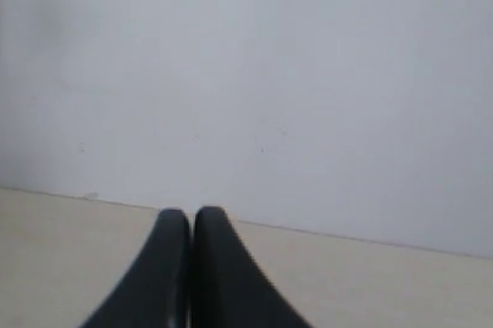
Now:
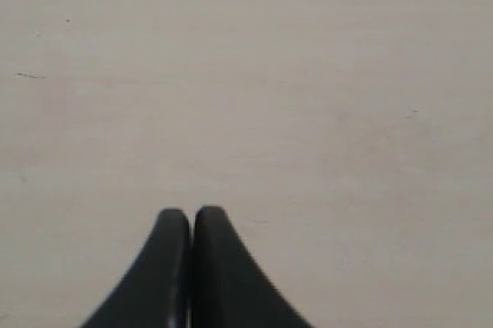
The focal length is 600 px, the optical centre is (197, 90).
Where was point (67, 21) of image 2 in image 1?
hidden
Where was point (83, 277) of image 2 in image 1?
out of view
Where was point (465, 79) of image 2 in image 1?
out of view
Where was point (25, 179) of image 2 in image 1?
out of view
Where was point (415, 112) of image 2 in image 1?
out of view
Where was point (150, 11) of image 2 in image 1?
hidden
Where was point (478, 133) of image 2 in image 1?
out of view
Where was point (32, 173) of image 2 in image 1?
out of view
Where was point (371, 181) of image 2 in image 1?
out of view
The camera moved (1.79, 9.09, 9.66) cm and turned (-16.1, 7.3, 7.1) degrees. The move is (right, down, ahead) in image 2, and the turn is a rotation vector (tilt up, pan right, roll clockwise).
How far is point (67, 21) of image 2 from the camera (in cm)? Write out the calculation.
Same point in image 1: hidden, so can't triangulate
Depth by eye ≈ 54.4 cm
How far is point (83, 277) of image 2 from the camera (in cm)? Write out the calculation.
Same point in image 1: out of view, so can't triangulate
Depth by eye ≈ 31.9 cm
